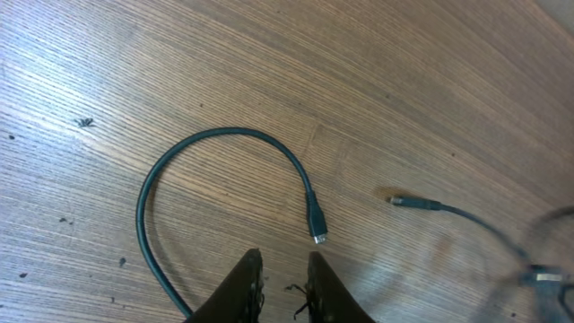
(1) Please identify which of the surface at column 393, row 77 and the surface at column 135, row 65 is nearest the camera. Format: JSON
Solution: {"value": "surface at column 135, row 65"}
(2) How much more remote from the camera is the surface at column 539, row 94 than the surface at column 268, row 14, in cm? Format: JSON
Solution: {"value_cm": 11.7}
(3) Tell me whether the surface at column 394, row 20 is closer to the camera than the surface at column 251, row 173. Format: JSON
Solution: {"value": false}
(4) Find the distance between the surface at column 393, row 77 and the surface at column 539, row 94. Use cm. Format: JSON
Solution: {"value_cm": 22.8}
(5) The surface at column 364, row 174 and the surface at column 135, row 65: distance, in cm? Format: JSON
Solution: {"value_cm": 21.5}
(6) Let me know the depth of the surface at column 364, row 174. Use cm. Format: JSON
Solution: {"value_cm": 27.9}
